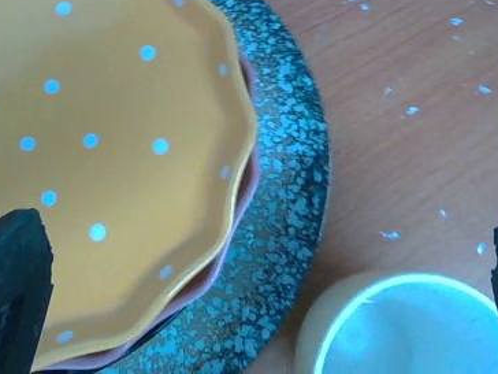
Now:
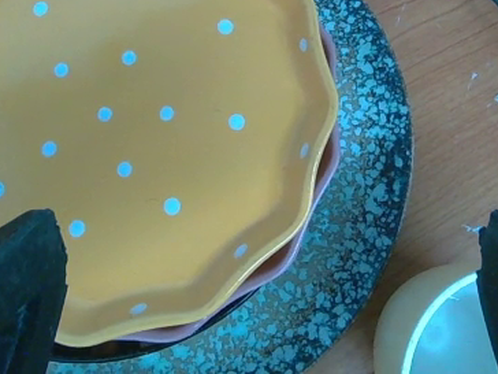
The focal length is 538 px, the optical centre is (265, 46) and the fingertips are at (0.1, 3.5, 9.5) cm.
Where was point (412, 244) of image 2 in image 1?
[332, 253]
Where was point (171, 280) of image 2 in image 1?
[97, 305]
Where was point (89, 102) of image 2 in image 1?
[11, 132]
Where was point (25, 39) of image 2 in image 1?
out of view
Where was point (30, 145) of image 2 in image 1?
out of view
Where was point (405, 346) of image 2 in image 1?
[319, 349]
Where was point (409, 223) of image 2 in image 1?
[330, 234]
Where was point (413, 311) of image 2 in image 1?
[330, 316]
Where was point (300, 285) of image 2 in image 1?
[227, 300]
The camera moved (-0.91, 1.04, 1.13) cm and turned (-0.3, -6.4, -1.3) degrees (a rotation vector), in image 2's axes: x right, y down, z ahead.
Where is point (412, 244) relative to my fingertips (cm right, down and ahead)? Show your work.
In image 1: (332, 253)
Lens distortion: small
Without the rotation = (332, 253) rotated by (0.3, 6.4, 1.3) degrees = (389, 256)
Disparity in x = 389 - 412 = -23 px
Pixels from centre = 389 - 265 = 124 px
Depth = (focal length * move right - pixels from centre * move ahead) / disparity = (538 * (-0.91) - 124 * 1.13) / (-23) = (-489.58 - 140.12) / (-23) = -629.7 / (-23) = 27.4 cm
Right of the camera = (x - centre x) * depth / focal length = (412 - 265) * 27.4 / 538 = 7.5 cm
Down from the camera = (y - centre y) * depth / focal length = (244 - 46) * 27.4 / 538 = 10.1 cm
Offset = (right, down, depth) - fingertips = (7.5, 10.1, 27.4) - (0.1, 3.5, 9.5) = (7.4, 6.6, 17.9) cm
If I closed now, would that point be between the fingertips? no
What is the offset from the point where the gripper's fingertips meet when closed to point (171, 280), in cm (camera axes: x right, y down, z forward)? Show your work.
In image 1: (97, 305)
Lens distortion: small, but there's too little parallax to triangulate reliably
Estimated depth ≈ 22.1 cm
Right of the camera = (x - centre x) * depth / focal length = (171 - 265) * 22.1 / 538 = -3.9 cm
Down from the camera = (y - centre y) * depth / focal length = (280 - 46) * 22.1 / 538 = 9.6 cm
Offset = (right, down, depth) - fingertips = (-3.9, 9.6, 22.1) - (0.1, 3.5, 9.5) = (-4.0, 6.1, 12.6) cm
If I closed now, would that point be between the fingertips? no
